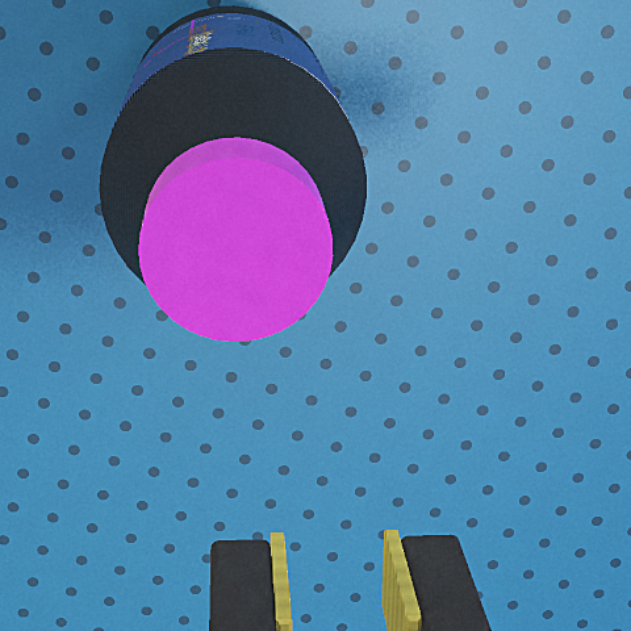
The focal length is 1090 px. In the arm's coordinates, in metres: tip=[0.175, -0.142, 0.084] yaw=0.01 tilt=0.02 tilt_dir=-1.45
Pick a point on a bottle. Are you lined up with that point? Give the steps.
Bottle: at (233, 175)
Where the gripper would land: (288, 288)
Gap right in the picture: about -0.009 m
Gap up in the picture: about 0.025 m
Picture right, in the arm's axes = (cos(yaw), sin(yaw)) = (cos(0.01), sin(0.01)) = (1.000, 0.010)
Picture up, in the arm's axes = (-sin(yaw), cos(yaw)) = (-0.010, 1.000)
Move = gap right * picture right + gap up * picture up = -0.009 * (1.000, 0.010) + 0.025 * (-0.010, 1.000) = (-0.009, 0.025) m
New position = tip + move = (0.175, -0.142) + (-0.009, 0.025) = (0.166, -0.117) m
Length of the move = sqrt((-0.009)^2 + 0.025^2) = 0.027 m
Lined up (within 0.02 m)? 0.027 >= 0.02, so no
